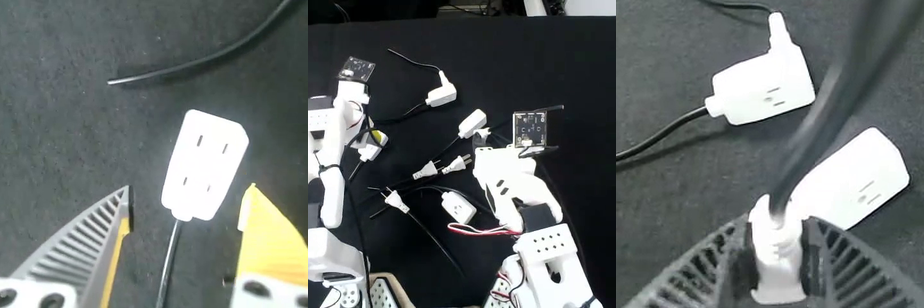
(1) Please determine how far apart the held plug at [773, 264] and the mid socket at [848, 178] are. Report lengths in mm.
Solution: 100 mm
(2) Can you tell how far the surface at [806, 242] is from the camera, in mm?
Solution: 123 mm
(3) Between the mid socket at [848, 178] and the surface at [724, 4], what's closest to the camera?
Solution: the mid socket at [848, 178]
(4) Looking at this photo, what's the depth of the held plug at [773, 264], in mm?
Solution: 123 mm
(5) Say the depth of the surface at [749, 87]. Report lengths in mm.
Solution: 260 mm
(6) Can you tell me which is farther away, the surface at [918, 259] or the surface at [901, 85]?
Solution: the surface at [901, 85]
